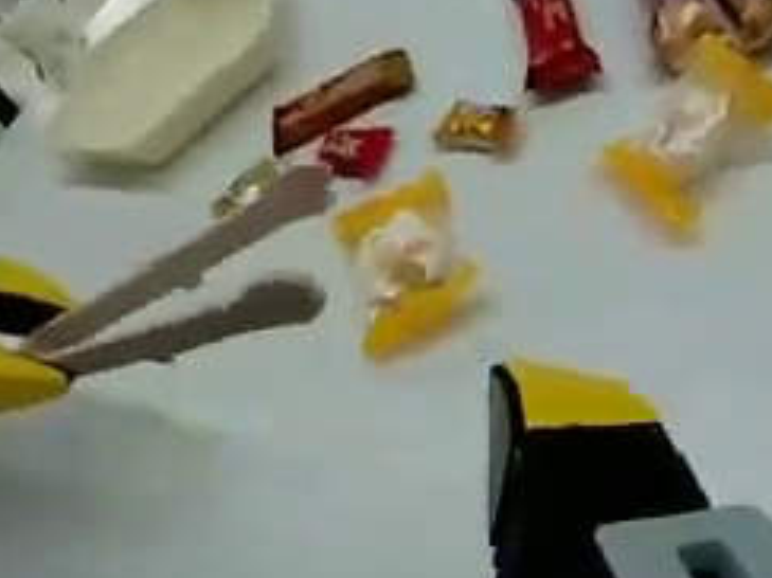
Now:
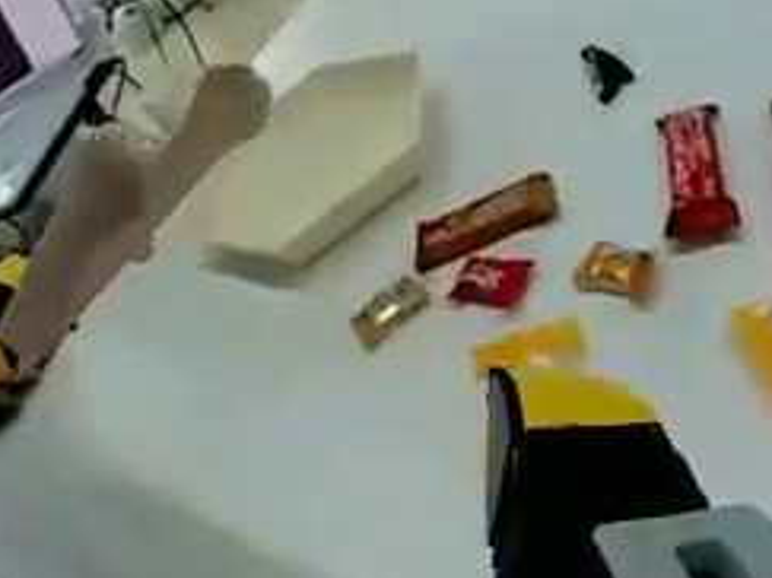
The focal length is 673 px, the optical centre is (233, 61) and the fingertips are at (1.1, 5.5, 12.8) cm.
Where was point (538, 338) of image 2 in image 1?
[401, 198]
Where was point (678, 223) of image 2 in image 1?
[537, 78]
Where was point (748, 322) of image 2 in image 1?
[618, 157]
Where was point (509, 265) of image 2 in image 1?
[368, 133]
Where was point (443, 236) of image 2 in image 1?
[299, 116]
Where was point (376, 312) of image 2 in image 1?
[236, 196]
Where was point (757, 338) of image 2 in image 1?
[630, 169]
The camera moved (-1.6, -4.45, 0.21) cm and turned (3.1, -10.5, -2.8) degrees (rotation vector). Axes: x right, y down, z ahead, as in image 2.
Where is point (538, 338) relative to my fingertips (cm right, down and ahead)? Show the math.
Match in image 1: (401, 198)
Lens distortion: too large to triangulate
Estimated depth ~ 25.3 cm
Right of the camera ~ 13.3 cm
Down from the camera ~ 12.0 cm
From the fingertips = (right, down, depth) - fingertips = (13.3, 12.0, 25.3) - (1.1, 5.5, 12.8) = (12.2, 6.5, 12.5) cm
Between the fingers? no
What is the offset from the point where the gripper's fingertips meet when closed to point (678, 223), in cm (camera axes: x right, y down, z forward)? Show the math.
Match in image 1: (537, 78)
Lens distortion: too large to triangulate
Estimated depth ~ 25.0 cm
Right of the camera ~ 20.2 cm
Down from the camera ~ 7.4 cm
From the fingertips = (right, down, depth) - fingertips = (20.2, 7.4, 25.0) - (1.1, 5.5, 12.8) = (19.1, 1.9, 12.2) cm
Between the fingers? no
